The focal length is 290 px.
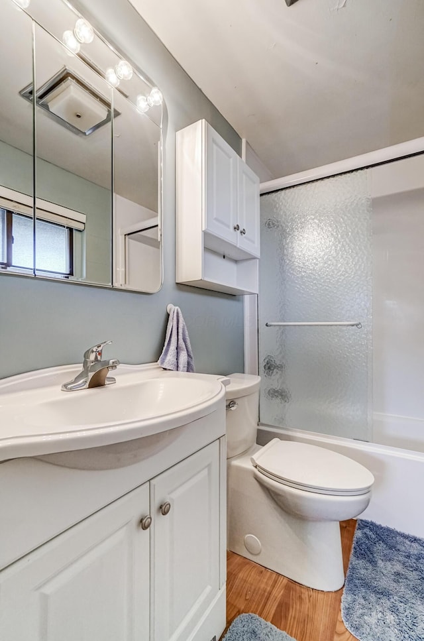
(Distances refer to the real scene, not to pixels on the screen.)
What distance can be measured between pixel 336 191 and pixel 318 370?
1113 millimetres

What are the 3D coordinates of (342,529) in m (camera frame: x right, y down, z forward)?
(0.65, 1.04, 1.45)

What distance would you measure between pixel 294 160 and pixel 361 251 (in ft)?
3.28

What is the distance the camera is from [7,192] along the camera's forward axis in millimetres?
812

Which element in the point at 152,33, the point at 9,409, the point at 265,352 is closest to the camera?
the point at 9,409

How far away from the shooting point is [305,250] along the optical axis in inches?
74.3

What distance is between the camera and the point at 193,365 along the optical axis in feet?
4.38

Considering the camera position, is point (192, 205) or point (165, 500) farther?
point (192, 205)

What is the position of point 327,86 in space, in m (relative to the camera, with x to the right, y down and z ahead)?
(0.62, -1.26, 1.57)

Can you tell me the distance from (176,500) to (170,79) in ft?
5.78

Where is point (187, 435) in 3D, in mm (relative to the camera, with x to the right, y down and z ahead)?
(-65, 300, 757)

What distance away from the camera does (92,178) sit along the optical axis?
1.03m

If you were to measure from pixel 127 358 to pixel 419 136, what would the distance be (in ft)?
7.61

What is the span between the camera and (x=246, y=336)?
79.3 inches

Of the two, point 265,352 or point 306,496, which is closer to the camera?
point 306,496

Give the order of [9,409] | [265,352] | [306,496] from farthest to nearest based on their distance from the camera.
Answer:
1. [265,352]
2. [306,496]
3. [9,409]

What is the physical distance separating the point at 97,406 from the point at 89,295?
0.39 meters

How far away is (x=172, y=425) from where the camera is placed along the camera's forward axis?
58 cm

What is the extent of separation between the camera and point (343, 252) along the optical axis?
1777mm

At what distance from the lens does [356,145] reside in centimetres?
205

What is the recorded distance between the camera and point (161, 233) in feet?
4.36

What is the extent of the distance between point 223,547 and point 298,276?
1.50 m

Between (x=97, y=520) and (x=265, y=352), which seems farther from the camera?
(x=265, y=352)
